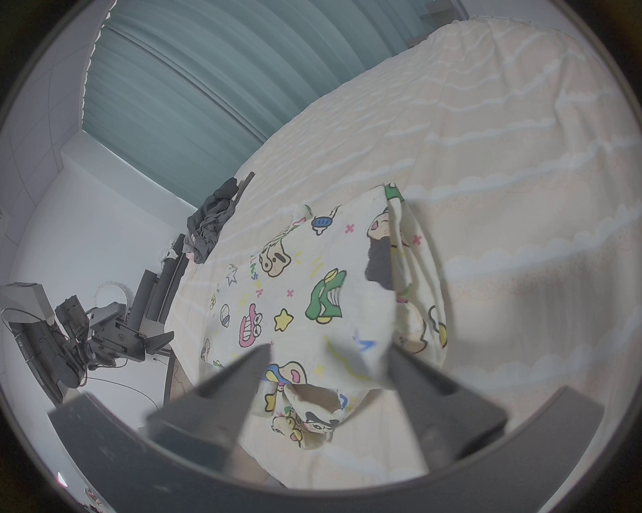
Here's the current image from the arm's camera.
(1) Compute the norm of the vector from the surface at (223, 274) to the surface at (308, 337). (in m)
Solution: 0.367 m
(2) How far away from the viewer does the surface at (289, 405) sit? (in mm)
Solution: 116 mm
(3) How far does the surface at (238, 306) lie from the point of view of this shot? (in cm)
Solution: 20.1 cm
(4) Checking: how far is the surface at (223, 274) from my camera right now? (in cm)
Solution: 40.0 cm
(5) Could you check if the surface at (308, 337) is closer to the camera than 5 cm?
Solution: no
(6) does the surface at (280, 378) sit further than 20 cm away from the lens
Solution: no
